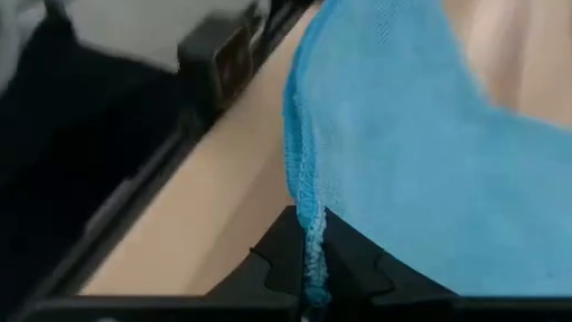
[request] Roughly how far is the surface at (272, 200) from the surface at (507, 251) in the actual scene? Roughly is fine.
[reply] 13 centimetres
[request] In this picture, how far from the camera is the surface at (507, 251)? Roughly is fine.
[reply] 19 centimetres
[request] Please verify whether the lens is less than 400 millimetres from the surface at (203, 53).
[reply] yes
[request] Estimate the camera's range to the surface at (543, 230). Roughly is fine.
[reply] 21 centimetres
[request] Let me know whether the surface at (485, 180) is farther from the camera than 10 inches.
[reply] no
